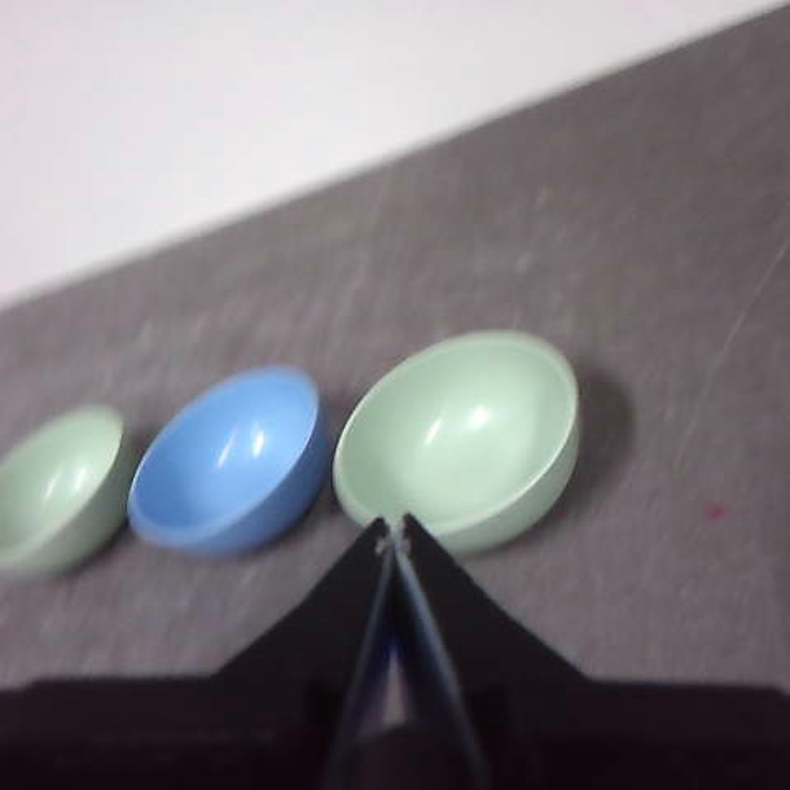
**The blue ridged bowl seen at (229, 456) needs to end up where the pale green bowl seen at (48, 487) is; how far left/right, up/down and forward/back should it go by the camera's axes?
[A] 15.2 cm right, then 2.9 cm down, then 5.5 cm forward [B] 15.2 cm right, then 2.9 cm up, then 5.5 cm forward [C] 15.2 cm left, then 2.9 cm down, then 5.5 cm forward [D] 15.2 cm left, then 2.9 cm up, then 5.5 cm forward**
[C]

**In the robot's view, is the blue ridged bowl seen at (229, 456) narrower than 30 cm?
[A] No [B] Yes**
[B]

